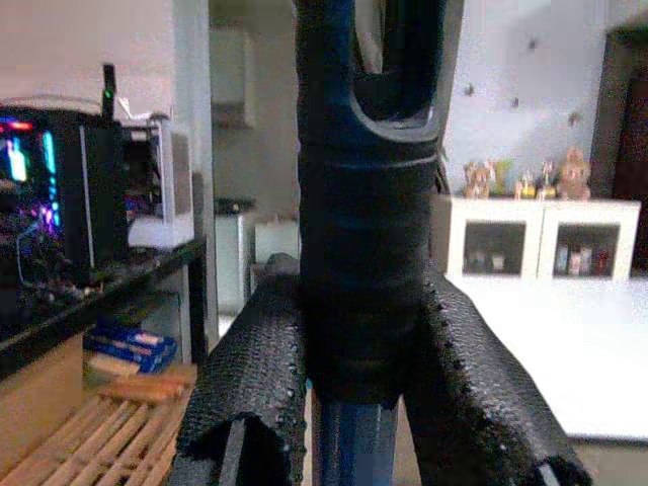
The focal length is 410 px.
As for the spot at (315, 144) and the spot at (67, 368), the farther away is the spot at (67, 368).
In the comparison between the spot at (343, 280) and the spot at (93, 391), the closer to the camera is the spot at (343, 280).
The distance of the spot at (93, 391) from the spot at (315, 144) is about 107.1 centimeters.
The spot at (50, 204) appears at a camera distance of 103.1 centimeters.
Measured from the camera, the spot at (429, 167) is 6.4 centimeters away.
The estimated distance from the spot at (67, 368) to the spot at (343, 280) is 104.2 centimeters.
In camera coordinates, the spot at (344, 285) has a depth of 6.9 centimeters.
